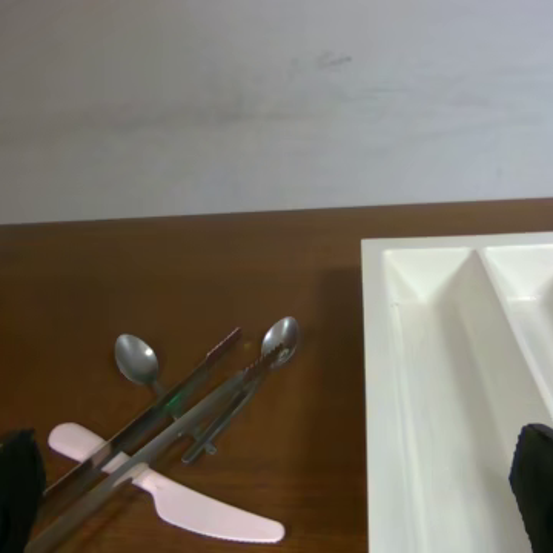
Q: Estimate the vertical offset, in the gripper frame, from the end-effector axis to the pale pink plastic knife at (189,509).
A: down 0.163 m
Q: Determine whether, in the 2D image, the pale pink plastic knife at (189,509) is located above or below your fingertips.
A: below
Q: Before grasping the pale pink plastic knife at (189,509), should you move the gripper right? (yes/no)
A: no
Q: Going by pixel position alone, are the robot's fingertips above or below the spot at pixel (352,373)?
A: below
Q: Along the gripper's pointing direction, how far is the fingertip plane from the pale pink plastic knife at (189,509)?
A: approx. 0.119 m
